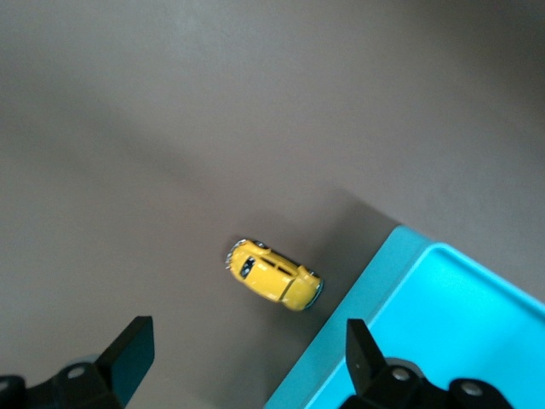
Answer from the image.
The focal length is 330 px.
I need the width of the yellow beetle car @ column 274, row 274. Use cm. 4.9cm.
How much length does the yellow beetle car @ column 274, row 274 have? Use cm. 11.1cm.
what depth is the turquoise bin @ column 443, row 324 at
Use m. 0.399m.
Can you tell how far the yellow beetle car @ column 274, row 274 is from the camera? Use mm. 357mm.
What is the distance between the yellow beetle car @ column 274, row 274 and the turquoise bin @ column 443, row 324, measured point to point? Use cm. 22.1cm.
